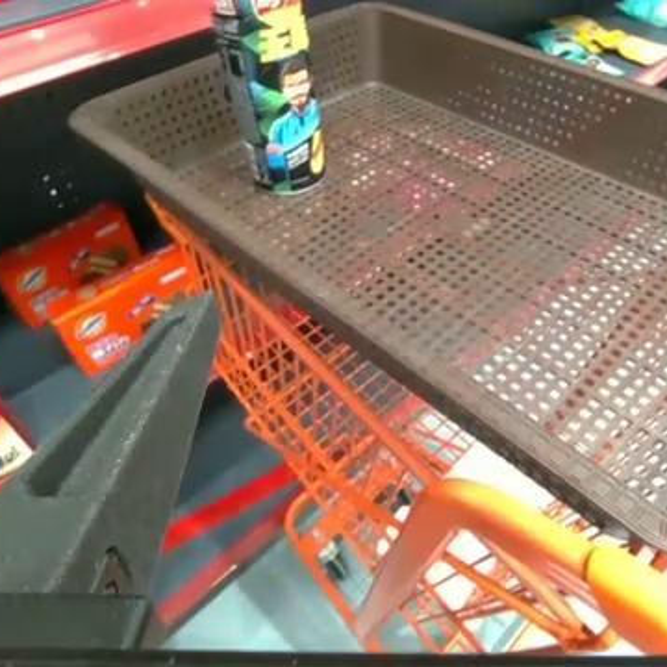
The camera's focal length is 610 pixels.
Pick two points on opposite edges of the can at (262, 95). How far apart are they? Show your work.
Physical size ~ 6.1 cm
Opposite edges: (230, 100), (312, 88)
Size in the image = sqrt((312 - 230)**2 + (100 - 88)**2) = 83 px
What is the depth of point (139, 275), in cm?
67.2
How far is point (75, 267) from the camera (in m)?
0.73
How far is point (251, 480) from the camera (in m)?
0.98
